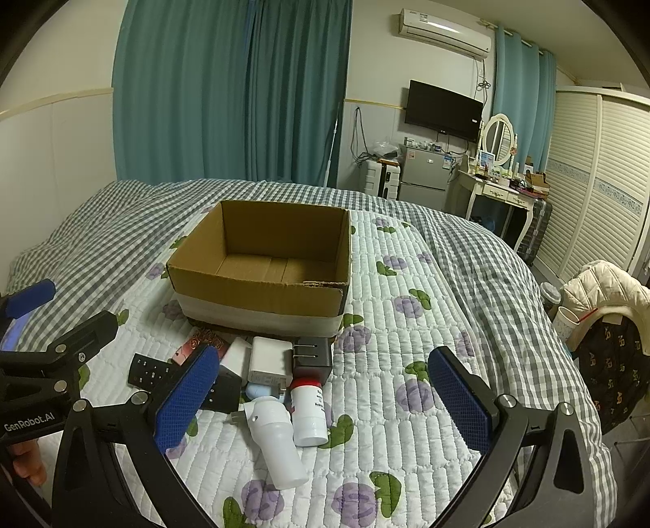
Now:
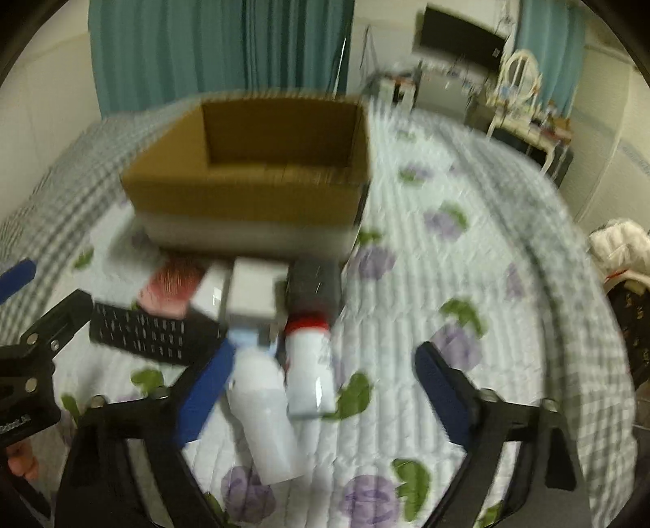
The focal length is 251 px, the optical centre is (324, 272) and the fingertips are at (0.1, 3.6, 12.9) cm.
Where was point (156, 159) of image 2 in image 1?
[188, 251]
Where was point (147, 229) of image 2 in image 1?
[181, 306]
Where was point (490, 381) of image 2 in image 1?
[443, 417]
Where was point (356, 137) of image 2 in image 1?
[342, 240]
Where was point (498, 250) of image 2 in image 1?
[453, 322]
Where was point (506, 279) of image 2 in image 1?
[458, 343]
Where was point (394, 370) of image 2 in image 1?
[370, 413]
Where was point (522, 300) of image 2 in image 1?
[471, 357]
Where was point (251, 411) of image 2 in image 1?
[267, 437]
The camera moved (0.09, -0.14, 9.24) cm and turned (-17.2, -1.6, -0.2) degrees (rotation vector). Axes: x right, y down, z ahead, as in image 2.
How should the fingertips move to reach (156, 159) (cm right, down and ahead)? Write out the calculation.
In image 1: (188, 251)
Lens distortion: too large to triangulate
Estimated depth ≈ 20.3 cm
Right of the camera ≈ -18.0 cm
Down from the camera ≈ -12.1 cm
Offset = (right, down, depth) − fingertips = (-18.0, -12.1, 20.3) − (0.1, 3.6, 12.9) = (-18.1, -15.7, 7.4) cm
If I closed now, would that point be between the fingertips? no
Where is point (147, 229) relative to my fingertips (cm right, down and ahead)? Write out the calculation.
In image 1: (181, 306)
Lens distortion: too large to triangulate
Estimated depth ≈ 20.8 cm
Right of the camera ≈ -18.2 cm
Down from the camera ≈ -4.4 cm
Offset = (right, down, depth) − fingertips = (-18.2, -4.4, 20.8) − (0.1, 3.6, 12.9) = (-18.3, -8.0, 7.9) cm
If I closed now, would that point be between the fingertips? no
